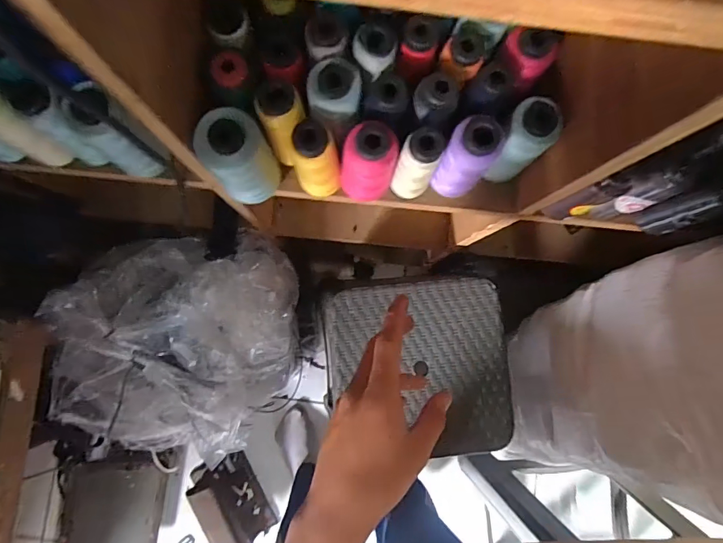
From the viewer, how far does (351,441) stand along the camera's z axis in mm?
278

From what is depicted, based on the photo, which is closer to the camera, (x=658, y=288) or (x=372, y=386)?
(x=372, y=386)

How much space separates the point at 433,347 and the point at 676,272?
0.338m

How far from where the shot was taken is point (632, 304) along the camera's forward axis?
481 millimetres

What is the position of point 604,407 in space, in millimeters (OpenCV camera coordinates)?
(295, 165, 517)

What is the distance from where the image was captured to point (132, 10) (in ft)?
0.844

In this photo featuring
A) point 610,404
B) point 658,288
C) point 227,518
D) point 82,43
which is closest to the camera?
point 82,43

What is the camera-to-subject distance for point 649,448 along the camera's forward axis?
43.5 cm

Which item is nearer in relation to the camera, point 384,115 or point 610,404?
point 384,115

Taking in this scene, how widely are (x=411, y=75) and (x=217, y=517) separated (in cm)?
93.5

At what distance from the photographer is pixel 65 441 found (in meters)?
1.006

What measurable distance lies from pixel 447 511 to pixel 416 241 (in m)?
0.691

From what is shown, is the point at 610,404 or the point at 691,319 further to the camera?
the point at 610,404

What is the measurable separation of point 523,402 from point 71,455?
102.3 cm

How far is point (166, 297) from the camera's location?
28.76 inches

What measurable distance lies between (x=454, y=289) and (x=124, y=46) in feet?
1.758

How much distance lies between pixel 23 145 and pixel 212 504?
78.6cm

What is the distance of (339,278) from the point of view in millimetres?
1103

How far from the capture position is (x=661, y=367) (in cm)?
42.0

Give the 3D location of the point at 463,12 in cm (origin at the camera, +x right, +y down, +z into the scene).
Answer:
(4.1, -10.2, 16.9)

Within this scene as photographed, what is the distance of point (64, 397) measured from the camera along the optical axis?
698 mm

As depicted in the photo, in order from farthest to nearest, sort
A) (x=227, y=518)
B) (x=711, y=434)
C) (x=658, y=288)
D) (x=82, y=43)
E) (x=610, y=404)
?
(x=227, y=518) > (x=610, y=404) > (x=658, y=288) > (x=711, y=434) > (x=82, y=43)

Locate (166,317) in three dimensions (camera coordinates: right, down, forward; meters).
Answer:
(-0.322, 0.076, 0.706)
